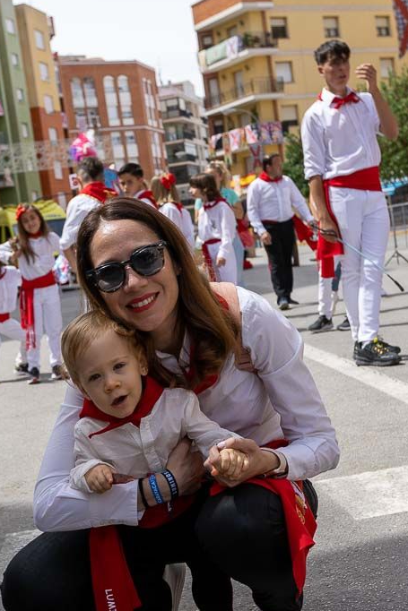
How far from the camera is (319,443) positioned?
10.00ft

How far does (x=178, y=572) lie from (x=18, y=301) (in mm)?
10204

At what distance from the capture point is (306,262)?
2718cm

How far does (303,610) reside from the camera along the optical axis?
3453mm

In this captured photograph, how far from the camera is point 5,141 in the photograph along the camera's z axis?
79.3m

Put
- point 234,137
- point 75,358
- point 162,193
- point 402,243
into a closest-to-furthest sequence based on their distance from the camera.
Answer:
point 75,358, point 162,193, point 402,243, point 234,137

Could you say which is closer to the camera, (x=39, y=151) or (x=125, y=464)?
(x=125, y=464)

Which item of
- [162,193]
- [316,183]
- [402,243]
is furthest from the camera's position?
[402,243]

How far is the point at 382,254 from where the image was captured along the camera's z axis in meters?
8.22

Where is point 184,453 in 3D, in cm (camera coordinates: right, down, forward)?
(-5, 38, 297)

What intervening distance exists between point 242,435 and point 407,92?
55.7 m

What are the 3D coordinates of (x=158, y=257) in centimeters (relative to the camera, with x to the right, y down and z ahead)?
(-12, -12, 299)

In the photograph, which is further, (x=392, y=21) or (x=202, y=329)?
(x=392, y=21)

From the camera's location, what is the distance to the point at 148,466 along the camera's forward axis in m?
2.97

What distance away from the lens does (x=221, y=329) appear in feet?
9.80

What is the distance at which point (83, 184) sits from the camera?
10.6 m

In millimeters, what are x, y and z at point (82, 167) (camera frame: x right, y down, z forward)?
(-1092, -1239, 10472)

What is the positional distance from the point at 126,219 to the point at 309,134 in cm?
553

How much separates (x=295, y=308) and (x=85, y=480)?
11195mm

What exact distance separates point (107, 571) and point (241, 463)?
0.47 meters

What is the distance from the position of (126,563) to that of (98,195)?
746cm

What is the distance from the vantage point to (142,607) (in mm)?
2993

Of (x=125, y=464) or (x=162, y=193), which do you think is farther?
(x=162, y=193)
